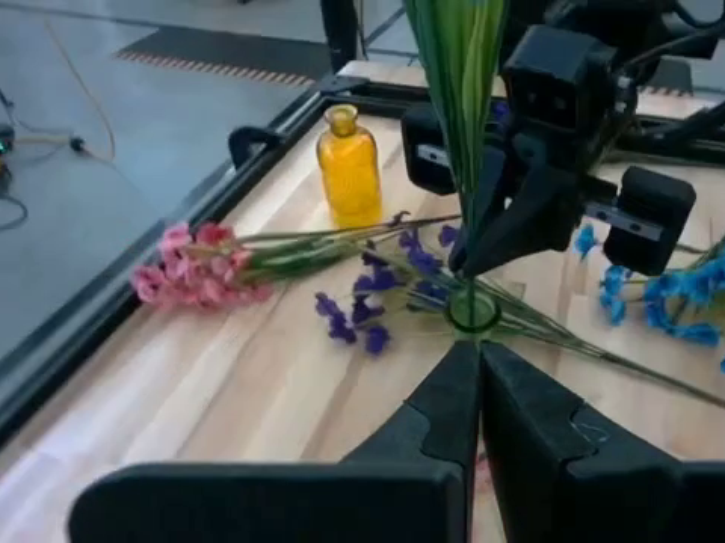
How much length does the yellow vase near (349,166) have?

Around 13.3 cm long.

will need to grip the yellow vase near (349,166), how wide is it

Just about 5.9 cm.

